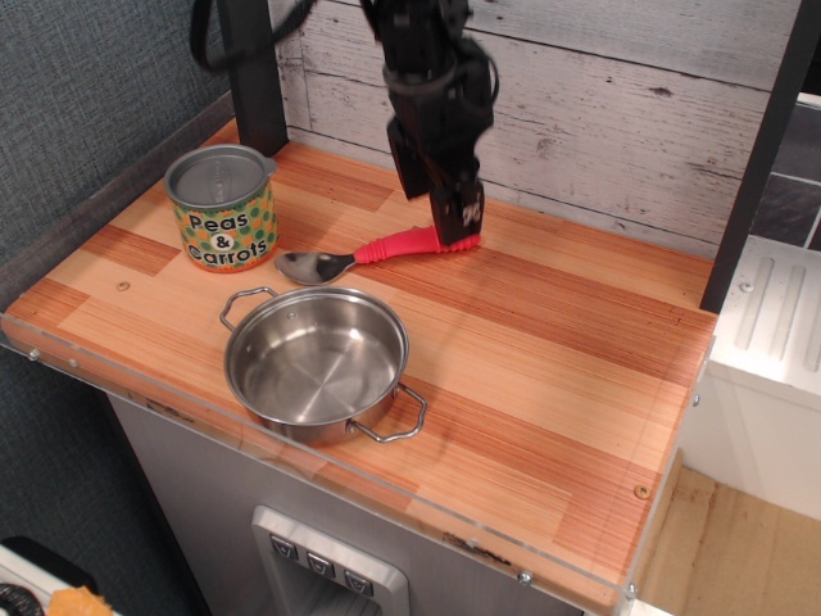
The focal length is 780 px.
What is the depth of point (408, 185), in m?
0.512
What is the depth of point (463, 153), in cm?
43.5
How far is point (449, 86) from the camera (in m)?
0.415
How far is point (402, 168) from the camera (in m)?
0.499
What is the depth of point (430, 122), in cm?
42.7
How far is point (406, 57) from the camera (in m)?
0.399
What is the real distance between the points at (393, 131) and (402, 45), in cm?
8.9
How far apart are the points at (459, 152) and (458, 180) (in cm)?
2.2
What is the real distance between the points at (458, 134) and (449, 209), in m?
0.043
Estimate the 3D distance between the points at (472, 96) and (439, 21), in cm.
5.0
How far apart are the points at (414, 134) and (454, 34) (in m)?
0.065
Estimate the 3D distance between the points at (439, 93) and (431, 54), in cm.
2.6
